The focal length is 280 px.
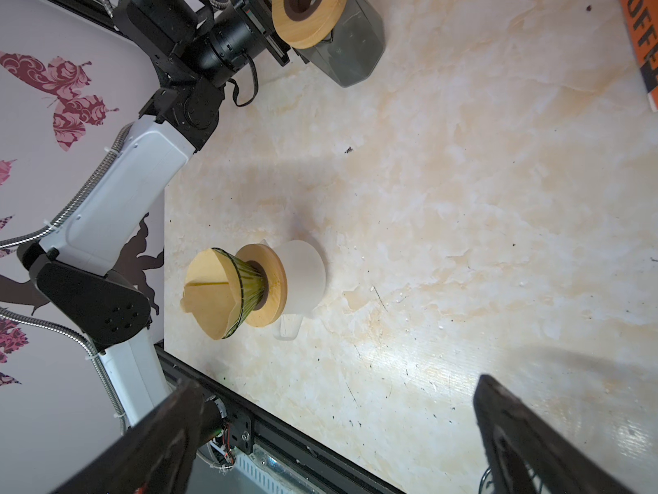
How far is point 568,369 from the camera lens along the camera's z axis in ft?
0.84

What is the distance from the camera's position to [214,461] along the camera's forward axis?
23.52 inches

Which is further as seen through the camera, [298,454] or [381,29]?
[298,454]

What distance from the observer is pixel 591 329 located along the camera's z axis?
24.5 centimetres

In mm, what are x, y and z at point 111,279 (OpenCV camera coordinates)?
(-254, 35, 333)

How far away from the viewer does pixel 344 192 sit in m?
0.39

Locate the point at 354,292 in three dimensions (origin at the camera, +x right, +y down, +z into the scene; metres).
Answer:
(0.035, 0.058, 0.388)

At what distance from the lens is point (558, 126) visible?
24.8 cm

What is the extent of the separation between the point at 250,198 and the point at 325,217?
172 millimetres

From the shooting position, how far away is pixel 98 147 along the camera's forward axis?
637mm

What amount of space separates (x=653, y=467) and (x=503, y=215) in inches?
8.83

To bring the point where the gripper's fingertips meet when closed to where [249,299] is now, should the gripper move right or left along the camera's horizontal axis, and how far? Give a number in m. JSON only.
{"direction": "left", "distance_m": 0.089}

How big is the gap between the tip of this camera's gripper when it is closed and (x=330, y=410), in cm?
37.3

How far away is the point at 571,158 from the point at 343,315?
305mm

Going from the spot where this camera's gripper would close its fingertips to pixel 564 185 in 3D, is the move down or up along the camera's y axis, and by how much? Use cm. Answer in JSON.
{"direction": "up", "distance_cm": 9.9}

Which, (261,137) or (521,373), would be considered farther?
(261,137)

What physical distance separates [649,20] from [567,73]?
2.10 inches

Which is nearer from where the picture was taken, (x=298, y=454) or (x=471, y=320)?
(x=471, y=320)

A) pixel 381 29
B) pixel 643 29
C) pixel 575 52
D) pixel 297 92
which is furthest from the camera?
pixel 297 92

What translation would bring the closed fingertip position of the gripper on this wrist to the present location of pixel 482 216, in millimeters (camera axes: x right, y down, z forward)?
(162, -77, 192)

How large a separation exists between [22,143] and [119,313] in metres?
0.48

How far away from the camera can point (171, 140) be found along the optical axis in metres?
0.34

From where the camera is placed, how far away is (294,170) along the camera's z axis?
441 millimetres

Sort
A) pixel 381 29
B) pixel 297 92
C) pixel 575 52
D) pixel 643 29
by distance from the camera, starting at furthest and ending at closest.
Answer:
pixel 297 92
pixel 381 29
pixel 575 52
pixel 643 29

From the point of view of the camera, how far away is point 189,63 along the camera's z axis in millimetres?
353

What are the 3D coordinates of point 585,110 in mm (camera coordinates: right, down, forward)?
(230, -114, 236)

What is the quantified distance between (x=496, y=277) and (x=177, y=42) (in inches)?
17.29
